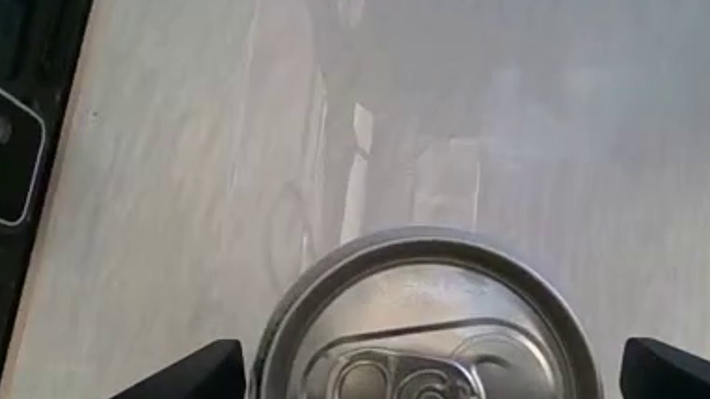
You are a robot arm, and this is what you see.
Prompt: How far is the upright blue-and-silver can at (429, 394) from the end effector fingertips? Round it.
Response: About 2 centimeters.

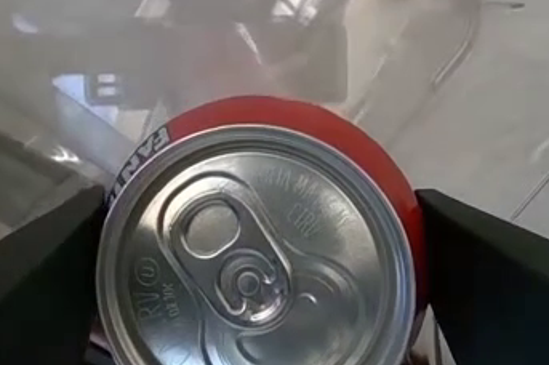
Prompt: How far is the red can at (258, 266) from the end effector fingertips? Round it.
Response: About 2 centimeters.

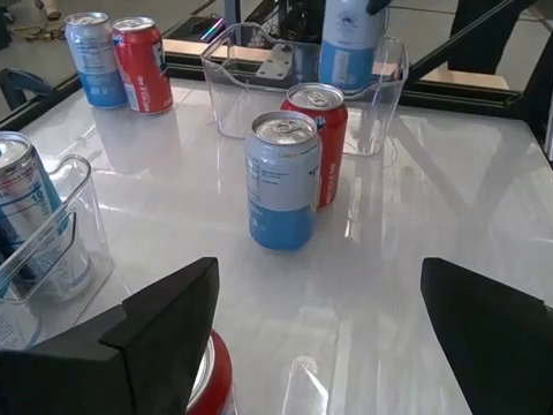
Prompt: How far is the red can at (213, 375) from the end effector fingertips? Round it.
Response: About 8 centimeters.

